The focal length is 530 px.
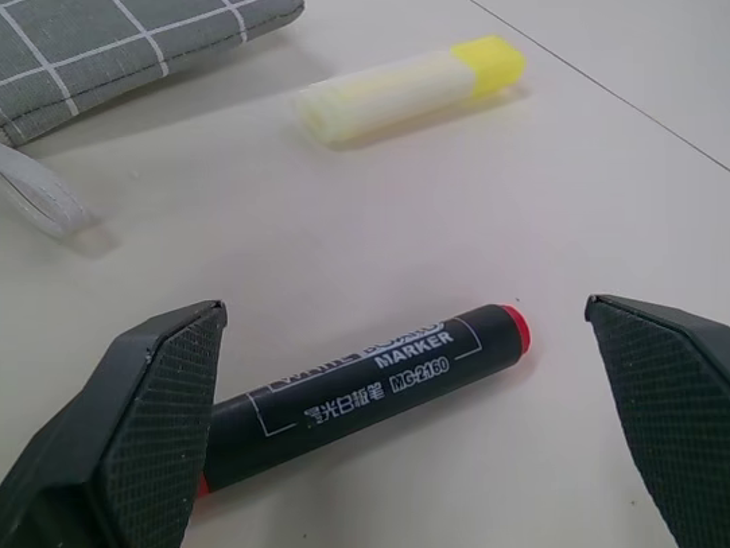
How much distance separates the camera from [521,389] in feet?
0.50

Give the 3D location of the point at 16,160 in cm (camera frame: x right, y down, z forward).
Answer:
(-10.4, -3.4, 15.9)

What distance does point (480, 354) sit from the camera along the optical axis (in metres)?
0.14

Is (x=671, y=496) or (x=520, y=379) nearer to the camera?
(x=671, y=496)

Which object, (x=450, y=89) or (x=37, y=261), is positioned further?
(x=450, y=89)

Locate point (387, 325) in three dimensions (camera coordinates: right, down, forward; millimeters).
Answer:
(6, 15, 158)

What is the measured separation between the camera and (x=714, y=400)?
0.220 feet

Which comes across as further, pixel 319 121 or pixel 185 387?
pixel 319 121

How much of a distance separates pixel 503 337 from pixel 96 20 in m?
0.19

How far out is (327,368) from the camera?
0.437 ft

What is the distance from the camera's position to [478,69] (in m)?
0.23

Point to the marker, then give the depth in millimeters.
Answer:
[362, 387], 131 millimeters

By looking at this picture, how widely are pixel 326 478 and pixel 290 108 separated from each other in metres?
0.14

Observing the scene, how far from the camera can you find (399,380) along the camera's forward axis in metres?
0.13

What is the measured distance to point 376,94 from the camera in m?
0.21

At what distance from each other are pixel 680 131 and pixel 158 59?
0.24m

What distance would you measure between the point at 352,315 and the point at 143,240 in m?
0.07

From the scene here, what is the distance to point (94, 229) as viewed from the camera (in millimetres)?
162
